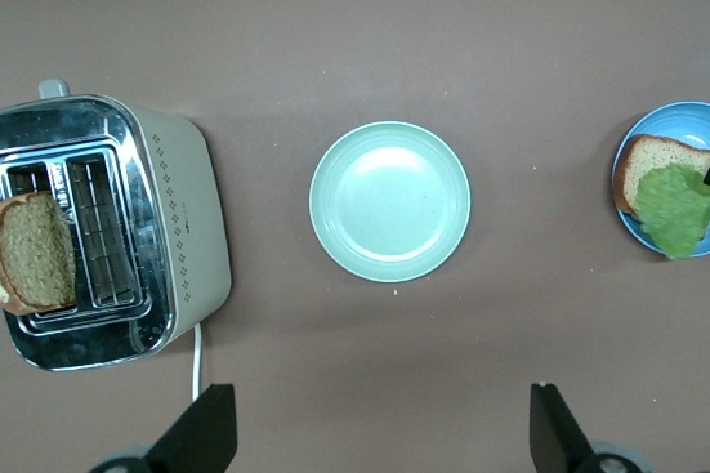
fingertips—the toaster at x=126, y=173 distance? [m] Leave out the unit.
0.388
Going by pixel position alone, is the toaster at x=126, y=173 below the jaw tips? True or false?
false
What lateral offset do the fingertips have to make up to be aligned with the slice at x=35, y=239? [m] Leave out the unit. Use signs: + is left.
+0.325
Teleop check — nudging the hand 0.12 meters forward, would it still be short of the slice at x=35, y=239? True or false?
true
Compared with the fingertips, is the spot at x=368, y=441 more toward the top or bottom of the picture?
bottom
